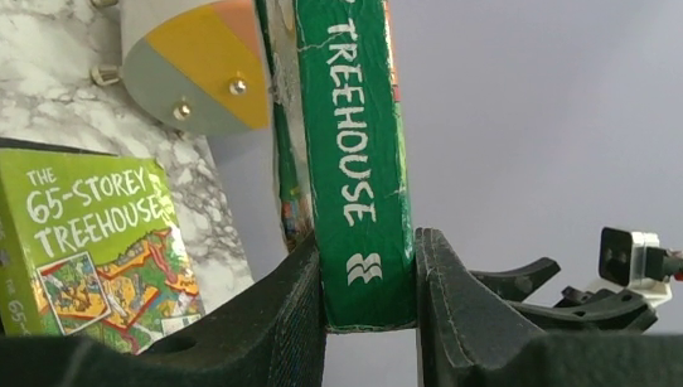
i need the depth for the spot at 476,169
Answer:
779 millimetres
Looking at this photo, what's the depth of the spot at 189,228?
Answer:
724 millimetres
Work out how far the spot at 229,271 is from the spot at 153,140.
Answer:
203 millimetres
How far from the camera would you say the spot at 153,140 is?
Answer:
718 millimetres
